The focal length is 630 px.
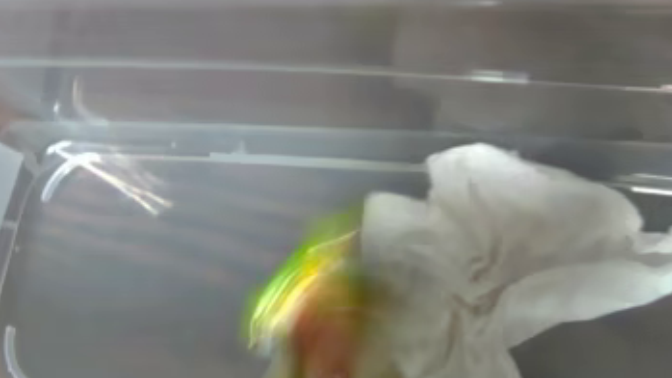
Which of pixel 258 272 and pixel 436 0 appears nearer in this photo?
pixel 436 0

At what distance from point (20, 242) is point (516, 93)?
216mm

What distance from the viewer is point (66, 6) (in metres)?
0.17

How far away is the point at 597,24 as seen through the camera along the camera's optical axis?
13.7 centimetres

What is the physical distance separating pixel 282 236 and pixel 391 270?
0.209ft

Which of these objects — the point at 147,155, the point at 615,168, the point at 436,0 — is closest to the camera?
the point at 436,0

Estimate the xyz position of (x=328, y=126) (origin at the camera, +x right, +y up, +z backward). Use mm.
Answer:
(-3, 23, -232)

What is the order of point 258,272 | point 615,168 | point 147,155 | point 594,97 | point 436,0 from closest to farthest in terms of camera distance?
1. point 436,0
2. point 594,97
3. point 615,168
4. point 258,272
5. point 147,155

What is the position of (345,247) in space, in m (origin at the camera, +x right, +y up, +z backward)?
(0.003, -0.019, -0.203)

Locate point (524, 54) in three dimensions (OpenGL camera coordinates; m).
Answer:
(0.046, 0.032, -0.155)

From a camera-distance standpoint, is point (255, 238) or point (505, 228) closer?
point (505, 228)

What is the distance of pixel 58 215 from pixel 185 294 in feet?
0.24

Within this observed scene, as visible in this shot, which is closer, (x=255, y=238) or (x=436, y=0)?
(x=436, y=0)

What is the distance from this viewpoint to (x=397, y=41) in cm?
16.1

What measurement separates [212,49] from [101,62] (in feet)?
0.15

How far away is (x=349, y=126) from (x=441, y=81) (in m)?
0.06

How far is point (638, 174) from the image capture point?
0.664 ft

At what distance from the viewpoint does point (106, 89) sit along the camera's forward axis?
230 mm

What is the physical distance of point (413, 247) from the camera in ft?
0.62

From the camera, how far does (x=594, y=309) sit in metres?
0.18

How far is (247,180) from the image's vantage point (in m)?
0.25

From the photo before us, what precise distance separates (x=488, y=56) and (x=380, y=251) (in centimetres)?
6.6

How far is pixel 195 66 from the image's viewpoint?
198mm
